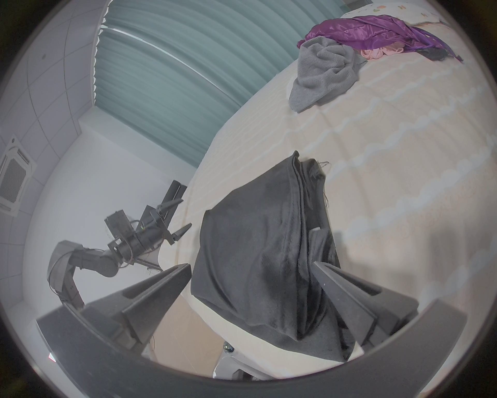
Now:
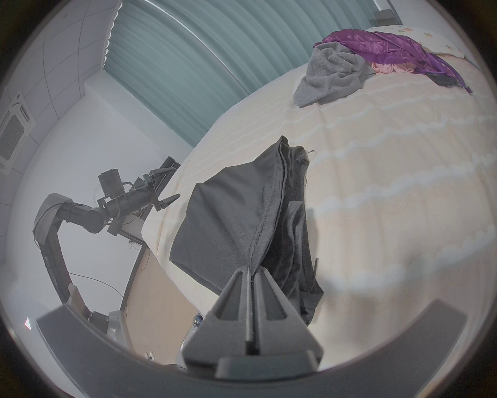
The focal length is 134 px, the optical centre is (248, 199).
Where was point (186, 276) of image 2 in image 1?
[212, 312]
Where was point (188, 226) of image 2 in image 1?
[205, 259]
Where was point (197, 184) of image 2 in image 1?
[207, 211]
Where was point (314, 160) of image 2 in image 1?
[330, 173]
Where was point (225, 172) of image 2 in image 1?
[233, 195]
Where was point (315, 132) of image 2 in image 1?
[324, 139]
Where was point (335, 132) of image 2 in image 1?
[346, 136]
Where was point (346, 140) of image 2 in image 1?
[361, 145]
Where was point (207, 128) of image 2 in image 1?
[206, 147]
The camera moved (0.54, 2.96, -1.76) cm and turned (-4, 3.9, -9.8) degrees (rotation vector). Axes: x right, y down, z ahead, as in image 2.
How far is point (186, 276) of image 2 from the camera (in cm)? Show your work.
In image 1: (212, 312)
Lens distortion: too large to triangulate
Depth ≈ 21.8 cm
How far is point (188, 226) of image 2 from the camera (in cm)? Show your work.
In image 1: (205, 259)
Lens distortion: too large to triangulate
Depth ≈ 27.9 cm
